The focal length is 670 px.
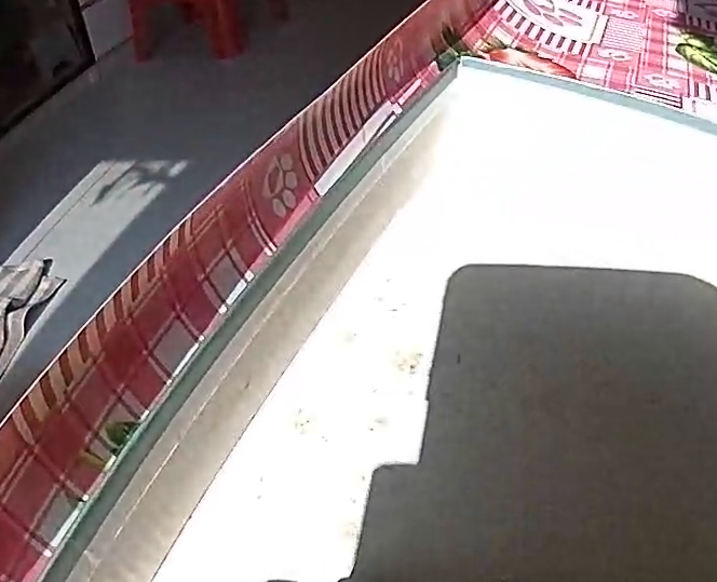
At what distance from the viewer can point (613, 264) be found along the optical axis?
20.3cm

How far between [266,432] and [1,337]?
109.1cm

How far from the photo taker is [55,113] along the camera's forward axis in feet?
5.713

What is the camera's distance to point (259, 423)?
16.1cm

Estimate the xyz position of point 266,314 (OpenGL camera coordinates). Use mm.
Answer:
(-21, -5, -153)

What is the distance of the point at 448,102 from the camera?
233 mm

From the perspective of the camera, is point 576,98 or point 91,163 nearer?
point 576,98

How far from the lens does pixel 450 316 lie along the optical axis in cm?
18.8

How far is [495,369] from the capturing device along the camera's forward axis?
0.172m

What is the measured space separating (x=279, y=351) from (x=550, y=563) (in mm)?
81

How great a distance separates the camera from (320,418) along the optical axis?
0.163 metres

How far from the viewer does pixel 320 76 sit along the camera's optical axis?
5.622 ft

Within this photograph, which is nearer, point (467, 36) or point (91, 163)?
point (467, 36)

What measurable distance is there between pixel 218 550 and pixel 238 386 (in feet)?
0.121

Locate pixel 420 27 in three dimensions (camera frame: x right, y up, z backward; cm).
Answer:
(2.4, 11.6, -27.3)

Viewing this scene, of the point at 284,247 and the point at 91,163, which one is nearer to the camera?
the point at 284,247

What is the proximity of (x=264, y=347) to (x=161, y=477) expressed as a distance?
1.65 inches
